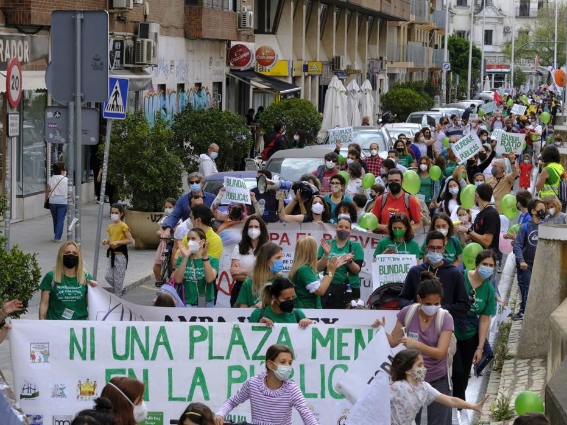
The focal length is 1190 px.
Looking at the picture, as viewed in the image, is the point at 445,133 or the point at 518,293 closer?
the point at 518,293

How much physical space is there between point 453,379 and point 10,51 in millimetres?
14319

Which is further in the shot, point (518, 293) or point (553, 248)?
point (518, 293)

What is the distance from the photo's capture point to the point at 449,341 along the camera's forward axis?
28.2 ft

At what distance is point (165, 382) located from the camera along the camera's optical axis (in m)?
8.60

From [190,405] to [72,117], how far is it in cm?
557

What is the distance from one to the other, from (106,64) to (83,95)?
40 cm

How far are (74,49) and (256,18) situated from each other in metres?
36.3

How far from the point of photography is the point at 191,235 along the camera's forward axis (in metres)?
10.7

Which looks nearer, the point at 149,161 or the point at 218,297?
the point at 218,297

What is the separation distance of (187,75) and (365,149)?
963cm

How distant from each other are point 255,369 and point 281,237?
197 inches

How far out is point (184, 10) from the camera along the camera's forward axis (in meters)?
34.1

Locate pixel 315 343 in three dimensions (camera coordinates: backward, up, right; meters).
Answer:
(-8.63, -0.95, 0.23)

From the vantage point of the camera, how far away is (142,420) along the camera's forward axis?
6508 mm

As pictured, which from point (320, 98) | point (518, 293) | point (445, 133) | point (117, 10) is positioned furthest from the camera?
point (320, 98)

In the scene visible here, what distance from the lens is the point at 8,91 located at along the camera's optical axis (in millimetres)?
11999

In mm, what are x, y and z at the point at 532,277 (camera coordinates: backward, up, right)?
(-11904, -652, 2503)

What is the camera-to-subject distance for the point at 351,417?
288 inches

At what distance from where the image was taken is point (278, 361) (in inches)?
283

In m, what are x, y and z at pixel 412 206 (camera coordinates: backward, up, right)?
(-13.70, 0.07, 1.49)

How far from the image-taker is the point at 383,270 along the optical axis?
10999mm

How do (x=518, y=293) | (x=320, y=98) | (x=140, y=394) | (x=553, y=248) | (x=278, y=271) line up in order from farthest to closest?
(x=320, y=98), (x=518, y=293), (x=553, y=248), (x=278, y=271), (x=140, y=394)
